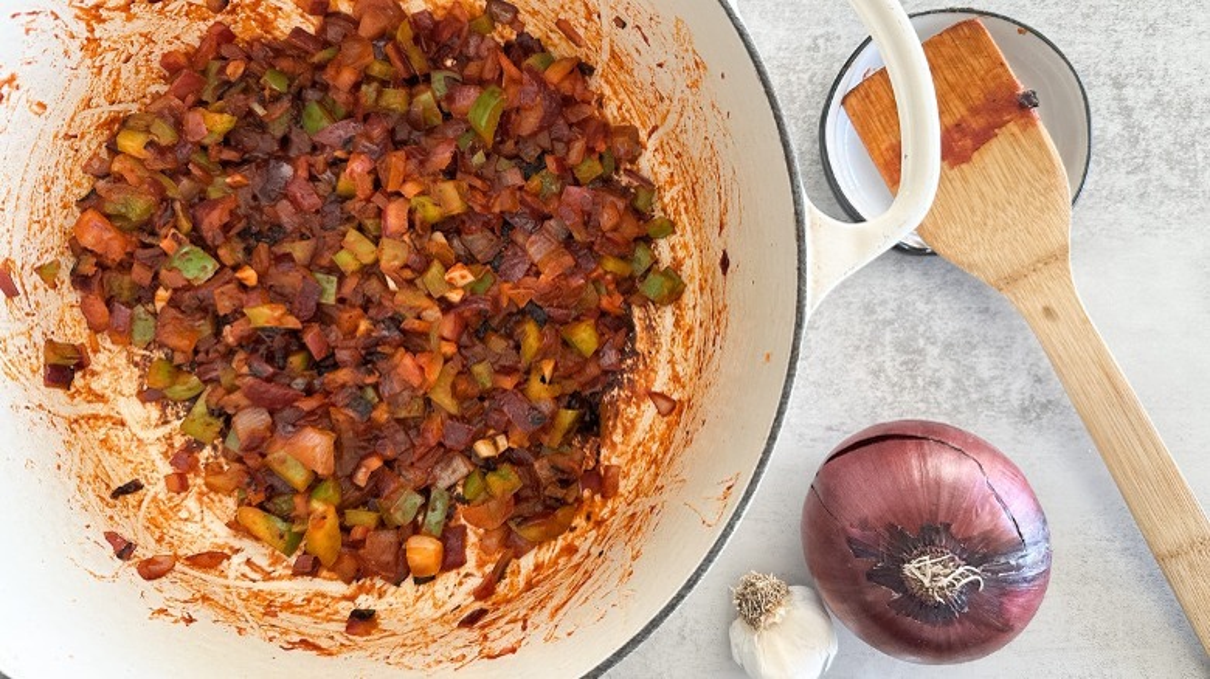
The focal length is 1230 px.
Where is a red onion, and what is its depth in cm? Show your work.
Position in the image: (926, 541)
Opposite edges: (827, 461), (1023, 625)
Span in the image = sqrt((1023 - 827)^2 + (625 - 461)^2) = 256 px
Real span ≈ 9.0 cm
Distance from the camera = focal length * real span / span in the image = 1230 * 9.0 / 256 = 43.2 cm
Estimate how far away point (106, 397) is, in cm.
46.9
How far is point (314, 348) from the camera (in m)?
0.452
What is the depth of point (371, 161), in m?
0.454
